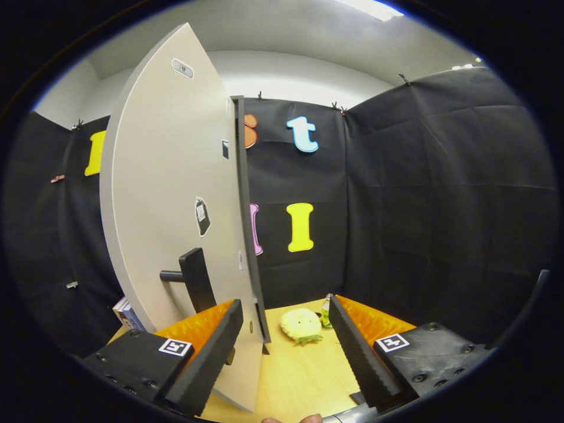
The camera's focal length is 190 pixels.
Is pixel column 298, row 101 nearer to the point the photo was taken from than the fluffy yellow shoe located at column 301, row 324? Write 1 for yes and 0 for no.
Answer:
0
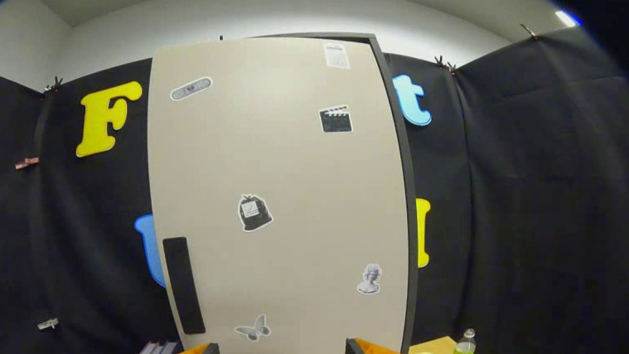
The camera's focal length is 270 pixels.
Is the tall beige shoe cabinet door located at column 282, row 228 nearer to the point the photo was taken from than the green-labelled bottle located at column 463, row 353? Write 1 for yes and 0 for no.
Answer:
1
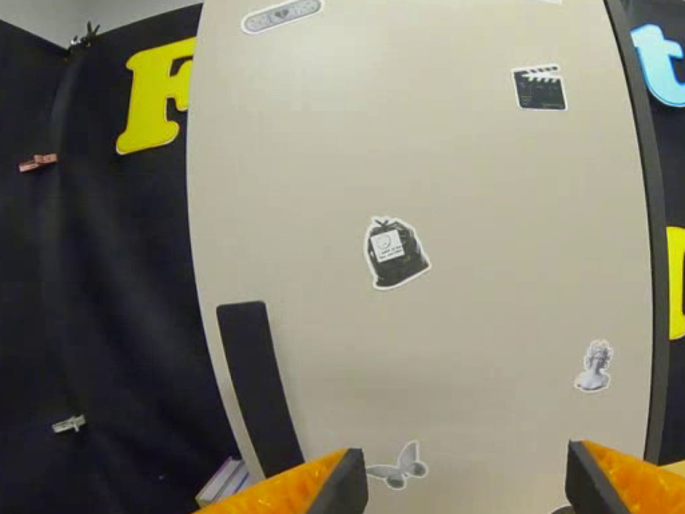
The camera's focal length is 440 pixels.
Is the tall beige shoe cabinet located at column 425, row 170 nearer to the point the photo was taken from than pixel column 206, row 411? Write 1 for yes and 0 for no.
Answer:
1
